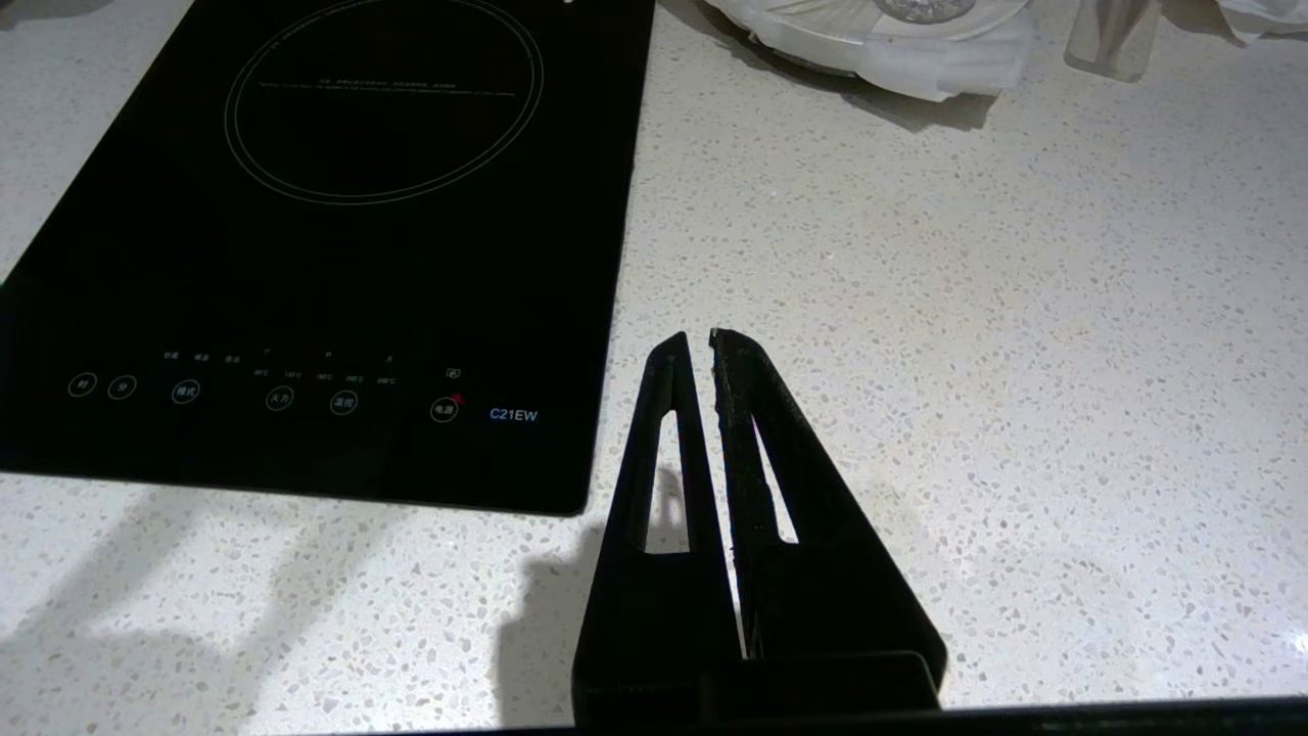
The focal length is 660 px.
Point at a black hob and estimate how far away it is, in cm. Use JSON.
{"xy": [307, 294], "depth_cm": 32.5}
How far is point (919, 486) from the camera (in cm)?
28.2
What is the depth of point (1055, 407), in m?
0.30
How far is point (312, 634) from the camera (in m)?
0.26
